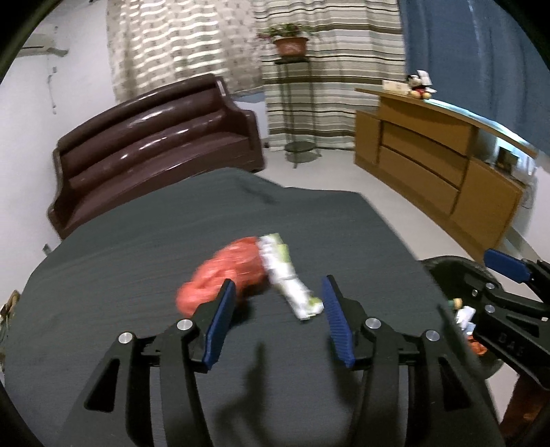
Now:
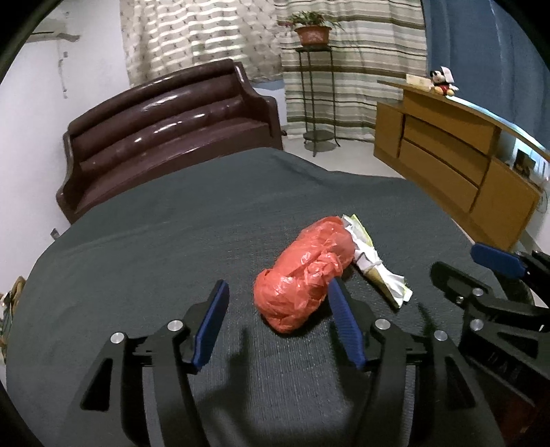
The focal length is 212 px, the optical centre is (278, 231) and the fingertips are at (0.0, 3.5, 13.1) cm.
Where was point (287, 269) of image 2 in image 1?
[196, 284]
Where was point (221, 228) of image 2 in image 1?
[171, 247]
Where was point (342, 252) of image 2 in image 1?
[251, 269]
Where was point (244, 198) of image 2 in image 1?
[196, 219]
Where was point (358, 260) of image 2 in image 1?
[269, 275]
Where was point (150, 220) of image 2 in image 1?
[122, 239]
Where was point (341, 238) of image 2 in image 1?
[250, 256]
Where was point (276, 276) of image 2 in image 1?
[191, 289]
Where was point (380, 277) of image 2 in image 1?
[286, 291]
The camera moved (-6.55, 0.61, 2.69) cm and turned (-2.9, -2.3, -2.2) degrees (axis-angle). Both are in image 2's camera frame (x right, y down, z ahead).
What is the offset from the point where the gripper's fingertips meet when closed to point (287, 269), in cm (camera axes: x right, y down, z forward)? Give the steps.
Same point in image 1: (196, 284)
Lens distortion: too large to triangulate
Depth ≈ 13.5 cm
Right of the camera = (x − centre x) × depth ÷ focal length = (287 − 278) × 13.5 ÷ 212 = 0.6 cm
Down from the camera = (y − centre y) × depth ÷ focal length = (269 − 231) × 13.5 ÷ 212 = 2.4 cm
Offset = (right, down, depth) − fingertips = (0.6, 2.4, 13.5) − (0.0, 3.5, 13.1) = (0.6, -1.1, 0.4) cm
Between the fingers? maybe
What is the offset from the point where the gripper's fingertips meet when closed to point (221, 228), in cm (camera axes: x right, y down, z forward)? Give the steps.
Same point in image 1: (171, 247)
Lens distortion: too large to triangulate
Depth ≈ 23.5 cm
Right of the camera ≈ -6.5 cm
Down from the camera ≈ -0.4 cm
Offset = (right, down, depth) − fingertips = (-6.5, -0.4, 23.5) − (0.0, 3.5, 13.1) = (-6.5, -3.9, 10.4) cm
Between the fingers? no
